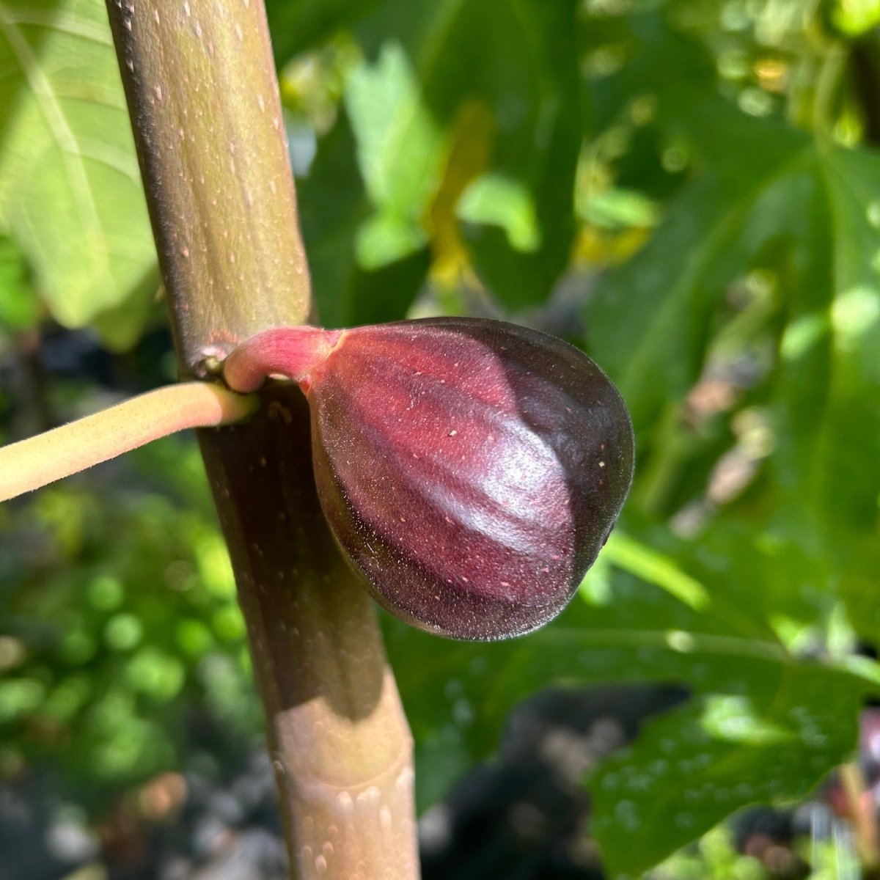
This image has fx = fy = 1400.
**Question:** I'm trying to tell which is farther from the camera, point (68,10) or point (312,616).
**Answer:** Point (68,10)

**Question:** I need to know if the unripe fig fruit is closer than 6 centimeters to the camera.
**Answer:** Nope

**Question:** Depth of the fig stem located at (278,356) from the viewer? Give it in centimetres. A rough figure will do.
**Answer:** 14 centimeters

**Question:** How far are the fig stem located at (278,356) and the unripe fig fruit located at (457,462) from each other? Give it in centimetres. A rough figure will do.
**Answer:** 2 centimeters

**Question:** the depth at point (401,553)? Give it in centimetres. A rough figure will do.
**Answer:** 15 centimeters

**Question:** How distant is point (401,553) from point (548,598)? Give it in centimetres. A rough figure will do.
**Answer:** 2 centimeters

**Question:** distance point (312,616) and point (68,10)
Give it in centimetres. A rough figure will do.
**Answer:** 10 centimeters

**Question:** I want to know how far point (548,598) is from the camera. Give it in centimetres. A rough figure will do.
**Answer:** 15 centimeters

